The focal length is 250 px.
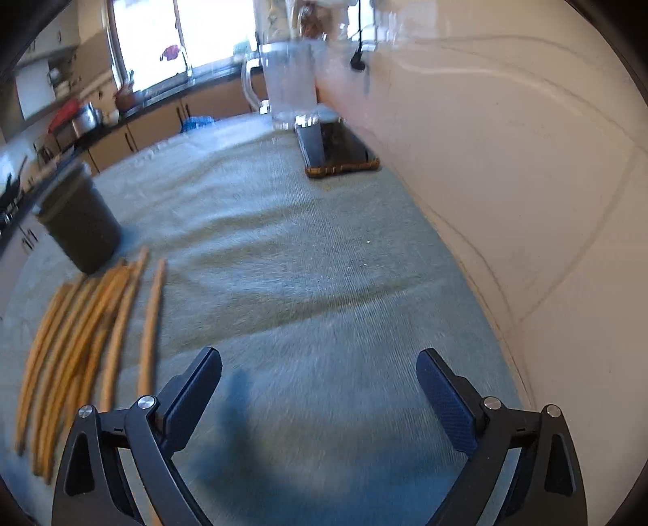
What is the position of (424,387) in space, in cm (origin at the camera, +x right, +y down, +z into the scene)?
(4.9, 5.1, 10.2)

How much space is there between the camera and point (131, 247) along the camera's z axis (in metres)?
0.20

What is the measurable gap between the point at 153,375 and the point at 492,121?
0.40m

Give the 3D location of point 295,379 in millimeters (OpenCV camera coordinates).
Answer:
(-12, 52, 121)

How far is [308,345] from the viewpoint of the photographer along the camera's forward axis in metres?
0.13

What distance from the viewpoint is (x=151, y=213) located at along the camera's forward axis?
0.23 metres

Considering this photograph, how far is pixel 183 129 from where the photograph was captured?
707 mm

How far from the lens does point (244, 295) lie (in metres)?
0.16

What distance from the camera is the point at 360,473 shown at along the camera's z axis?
89 mm

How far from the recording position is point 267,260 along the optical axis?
0.17 metres

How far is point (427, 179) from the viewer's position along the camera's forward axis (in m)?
0.38

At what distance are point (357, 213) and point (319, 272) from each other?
0.07 m

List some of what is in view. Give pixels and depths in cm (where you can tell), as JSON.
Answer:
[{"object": "phone", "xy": [338, 148], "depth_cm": 26.0}, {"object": "clear pitcher", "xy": [288, 87]}]

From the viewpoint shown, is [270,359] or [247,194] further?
[247,194]

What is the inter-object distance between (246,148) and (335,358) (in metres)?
0.30

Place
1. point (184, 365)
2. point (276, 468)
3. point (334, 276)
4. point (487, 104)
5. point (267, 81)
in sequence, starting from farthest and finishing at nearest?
point (267, 81) > point (487, 104) > point (334, 276) > point (184, 365) > point (276, 468)

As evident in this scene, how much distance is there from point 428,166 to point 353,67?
317 mm

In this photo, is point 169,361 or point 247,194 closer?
point 169,361
